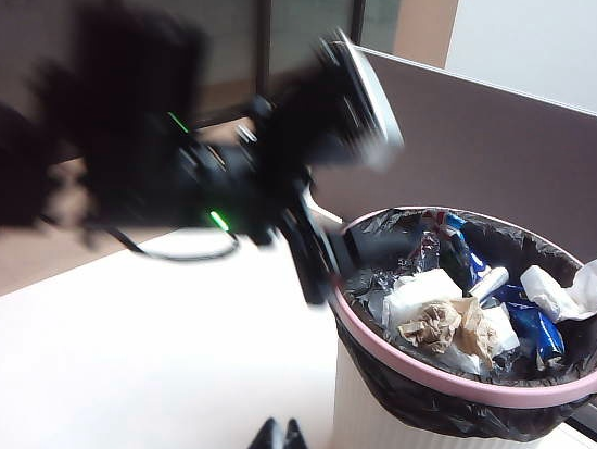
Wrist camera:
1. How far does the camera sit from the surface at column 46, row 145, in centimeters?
Looks like 24.7 centimeters.
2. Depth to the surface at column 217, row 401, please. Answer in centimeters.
61.5 centimeters or so.
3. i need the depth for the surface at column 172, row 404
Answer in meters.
Around 0.610 meters.
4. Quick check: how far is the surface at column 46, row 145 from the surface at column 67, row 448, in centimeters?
About 44.0 centimeters.
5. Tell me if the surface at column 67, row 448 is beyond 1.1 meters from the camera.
nope
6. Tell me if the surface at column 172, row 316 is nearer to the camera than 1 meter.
yep
